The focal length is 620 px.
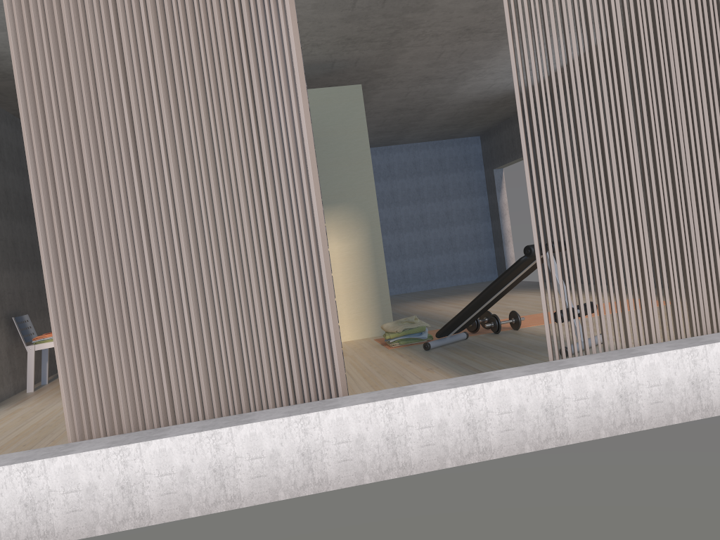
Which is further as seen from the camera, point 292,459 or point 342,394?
point 342,394

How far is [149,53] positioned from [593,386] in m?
2.26

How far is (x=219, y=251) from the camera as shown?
257cm

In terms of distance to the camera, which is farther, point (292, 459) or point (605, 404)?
point (605, 404)

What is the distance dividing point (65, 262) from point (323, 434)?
1.22m

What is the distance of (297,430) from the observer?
2385mm

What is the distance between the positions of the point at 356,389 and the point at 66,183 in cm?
215

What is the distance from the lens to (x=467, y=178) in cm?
1186

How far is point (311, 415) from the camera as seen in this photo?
2393 millimetres

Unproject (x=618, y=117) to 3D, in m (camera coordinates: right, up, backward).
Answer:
(1.17, 0.69, -2.82)

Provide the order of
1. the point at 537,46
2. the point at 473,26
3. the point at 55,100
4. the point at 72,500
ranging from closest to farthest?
the point at 72,500 → the point at 55,100 → the point at 537,46 → the point at 473,26

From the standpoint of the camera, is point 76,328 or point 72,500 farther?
point 76,328

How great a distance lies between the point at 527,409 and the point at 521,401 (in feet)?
0.15

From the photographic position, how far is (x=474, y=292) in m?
9.90

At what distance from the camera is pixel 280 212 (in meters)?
2.58

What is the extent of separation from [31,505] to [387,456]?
1304mm

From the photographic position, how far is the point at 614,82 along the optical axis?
2814 mm

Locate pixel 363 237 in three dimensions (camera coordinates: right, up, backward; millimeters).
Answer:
(32, 326, -6218)

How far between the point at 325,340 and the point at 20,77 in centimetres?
158

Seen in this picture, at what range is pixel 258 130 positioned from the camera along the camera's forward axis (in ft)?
8.51

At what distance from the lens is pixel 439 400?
247cm

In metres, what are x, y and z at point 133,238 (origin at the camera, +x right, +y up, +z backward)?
(-0.91, 0.13, -2.50)

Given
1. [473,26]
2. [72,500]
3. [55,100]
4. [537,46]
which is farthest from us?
[473,26]
